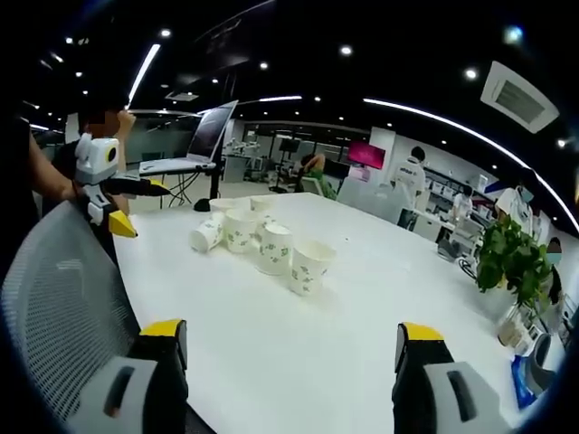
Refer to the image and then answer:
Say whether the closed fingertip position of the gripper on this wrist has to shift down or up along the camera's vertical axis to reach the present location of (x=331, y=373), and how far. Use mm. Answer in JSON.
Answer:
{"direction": "down", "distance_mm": 124}

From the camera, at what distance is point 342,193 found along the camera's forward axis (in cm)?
125.1

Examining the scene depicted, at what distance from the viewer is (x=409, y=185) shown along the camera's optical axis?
1.976m

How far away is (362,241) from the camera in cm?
64.0

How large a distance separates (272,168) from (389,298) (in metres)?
5.181

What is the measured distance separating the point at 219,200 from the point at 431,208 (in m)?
5.073

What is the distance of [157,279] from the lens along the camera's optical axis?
26.3cm

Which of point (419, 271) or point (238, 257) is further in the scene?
point (419, 271)

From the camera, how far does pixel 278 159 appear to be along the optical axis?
5.120m

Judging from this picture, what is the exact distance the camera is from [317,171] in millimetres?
2038

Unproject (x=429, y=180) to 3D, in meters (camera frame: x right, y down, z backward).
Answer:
(3.451, -1.245, -3.712)

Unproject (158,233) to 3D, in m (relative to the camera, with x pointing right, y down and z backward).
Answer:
(-0.335, 0.009, -0.399)

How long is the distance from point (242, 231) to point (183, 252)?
0.141 m

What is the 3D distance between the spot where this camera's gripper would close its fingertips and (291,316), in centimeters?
16.3

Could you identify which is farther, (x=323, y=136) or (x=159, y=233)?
(x=323, y=136)

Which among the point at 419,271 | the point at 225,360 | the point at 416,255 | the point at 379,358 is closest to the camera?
the point at 225,360

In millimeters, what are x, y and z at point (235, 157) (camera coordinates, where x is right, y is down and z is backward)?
(-1478, -1944, -4696)

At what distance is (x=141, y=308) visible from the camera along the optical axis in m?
0.196

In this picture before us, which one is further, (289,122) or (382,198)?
(289,122)

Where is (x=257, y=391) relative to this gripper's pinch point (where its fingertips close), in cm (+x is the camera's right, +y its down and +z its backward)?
(-4.7, 11.8, -2.0)

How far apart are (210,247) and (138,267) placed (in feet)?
0.527

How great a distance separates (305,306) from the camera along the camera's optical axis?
0.983ft

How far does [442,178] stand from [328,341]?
205.69 inches

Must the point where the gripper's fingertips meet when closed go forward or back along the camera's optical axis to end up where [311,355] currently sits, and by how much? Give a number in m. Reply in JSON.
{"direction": "forward", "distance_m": 0.081}

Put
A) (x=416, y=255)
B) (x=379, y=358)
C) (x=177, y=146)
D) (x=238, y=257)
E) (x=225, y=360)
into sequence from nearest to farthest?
(x=225, y=360) < (x=379, y=358) < (x=238, y=257) < (x=416, y=255) < (x=177, y=146)

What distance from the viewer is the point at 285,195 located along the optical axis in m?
1.072

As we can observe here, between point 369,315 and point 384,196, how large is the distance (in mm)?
988
